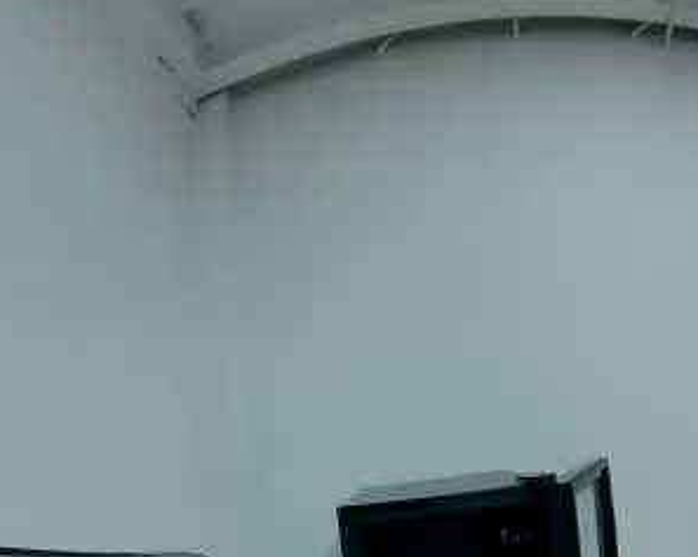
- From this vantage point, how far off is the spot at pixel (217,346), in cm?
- ~106.0 cm
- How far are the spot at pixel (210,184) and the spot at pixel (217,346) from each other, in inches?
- ~25.3 in
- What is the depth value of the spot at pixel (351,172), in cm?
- ~126.0 cm
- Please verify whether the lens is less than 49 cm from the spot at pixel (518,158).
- no
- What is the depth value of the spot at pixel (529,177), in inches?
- ~43.6 in
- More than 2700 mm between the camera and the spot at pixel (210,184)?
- no
